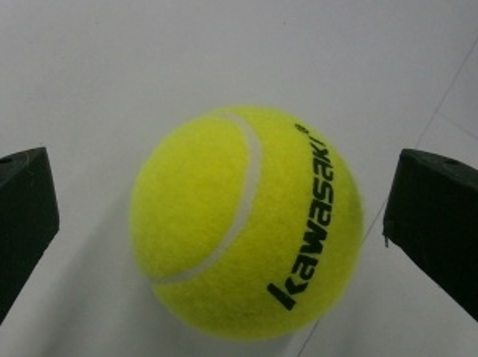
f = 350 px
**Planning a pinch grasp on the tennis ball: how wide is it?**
To grasp the tennis ball, the gripper must open about 56 mm.

